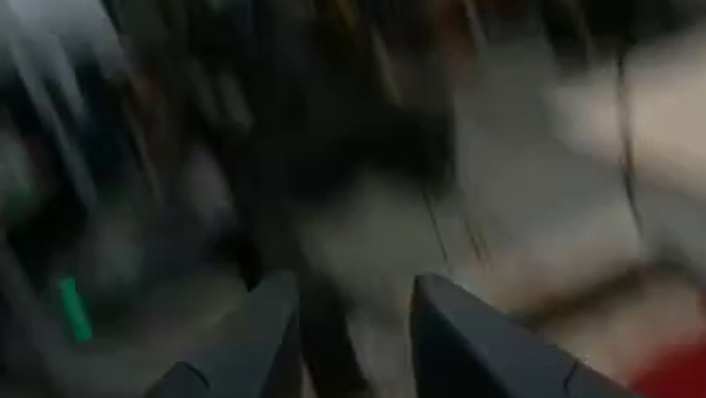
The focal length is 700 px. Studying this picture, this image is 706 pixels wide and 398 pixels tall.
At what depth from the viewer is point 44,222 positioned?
87.94 inches

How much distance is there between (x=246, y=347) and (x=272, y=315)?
11mm

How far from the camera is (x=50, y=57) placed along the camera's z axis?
7.453 feet

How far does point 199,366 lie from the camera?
73 millimetres

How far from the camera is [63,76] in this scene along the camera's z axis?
89.80 inches

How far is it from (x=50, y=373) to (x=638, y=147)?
196.9cm

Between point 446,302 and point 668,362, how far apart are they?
1.419 ft

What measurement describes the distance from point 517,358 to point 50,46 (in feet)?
8.18

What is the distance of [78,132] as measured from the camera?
2285 millimetres

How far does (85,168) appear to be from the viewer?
228.4 centimetres

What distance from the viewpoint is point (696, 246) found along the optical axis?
63.8 centimetres

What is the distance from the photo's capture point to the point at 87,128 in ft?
7.53

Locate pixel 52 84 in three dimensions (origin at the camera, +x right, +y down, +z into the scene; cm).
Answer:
(-102.1, -38.7, 226.9)

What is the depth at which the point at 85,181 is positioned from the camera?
7.486ft

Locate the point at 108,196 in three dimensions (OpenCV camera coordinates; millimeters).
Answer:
(-831, -7, 2297)

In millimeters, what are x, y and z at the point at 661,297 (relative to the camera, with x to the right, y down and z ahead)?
(247, 80, 592)
